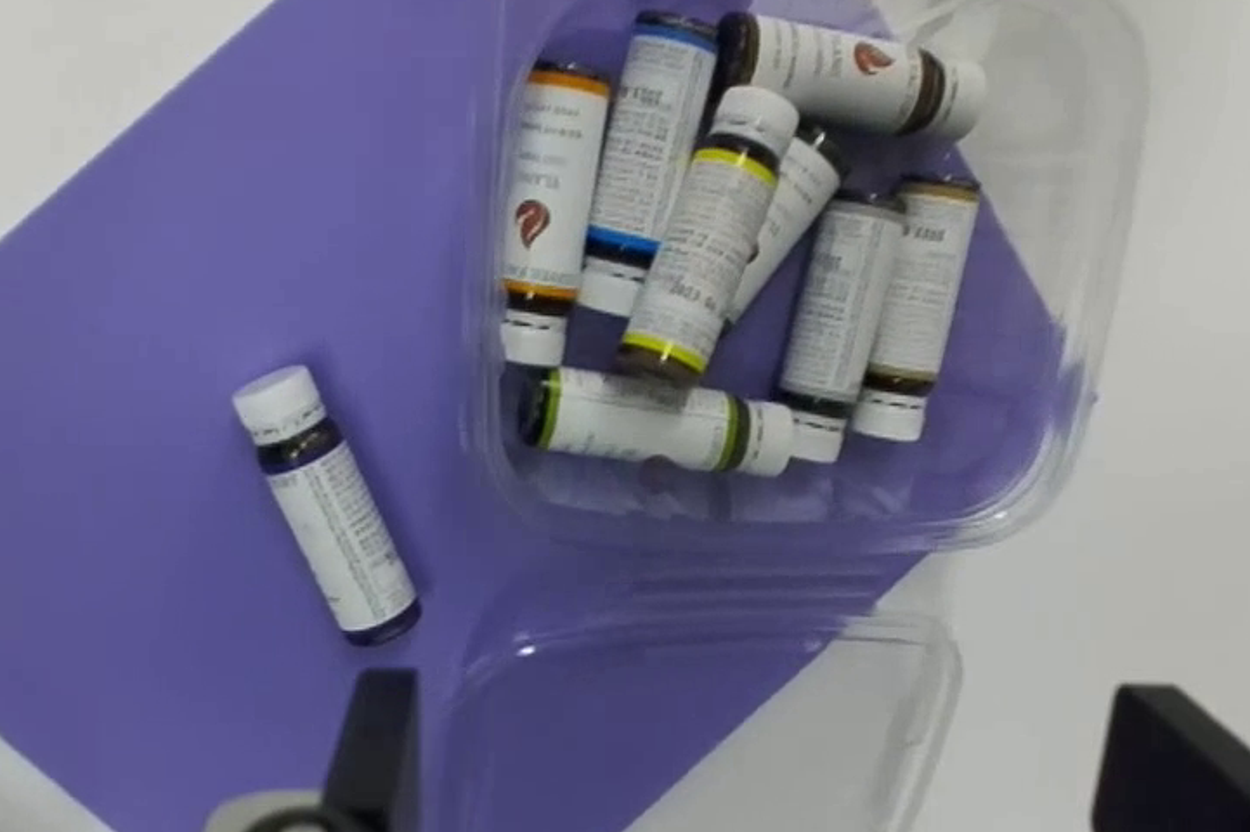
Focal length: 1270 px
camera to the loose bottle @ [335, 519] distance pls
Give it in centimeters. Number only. 34
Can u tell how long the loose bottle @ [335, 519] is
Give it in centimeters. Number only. 8
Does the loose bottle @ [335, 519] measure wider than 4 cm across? no
